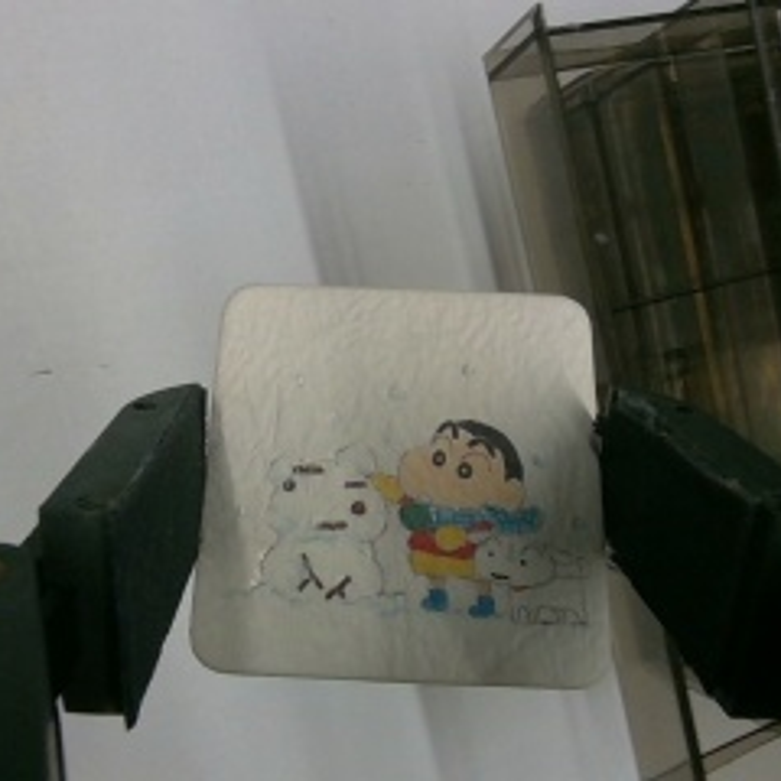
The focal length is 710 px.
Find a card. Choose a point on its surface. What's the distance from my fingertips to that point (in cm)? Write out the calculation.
Where the fingertips would meet: pixel (396, 430), depth ≈ 11.2 cm
Card: pixel (401, 558), depth ≈ 9.5 cm
Ahead = object depth - fingertip depth = 9.5 - 11.2 = -1.7 cm
Right of the fingertips ≈ -0.1 cm
Down from the fingertips ≈ 1.6 cm
Total distance = √(ahead² + right² + down²) = √((-1.7)² + (-0.1)² + 1.6²) = 2.3 cm
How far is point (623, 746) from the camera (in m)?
0.29
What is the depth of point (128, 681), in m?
0.07
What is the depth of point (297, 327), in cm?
10.5
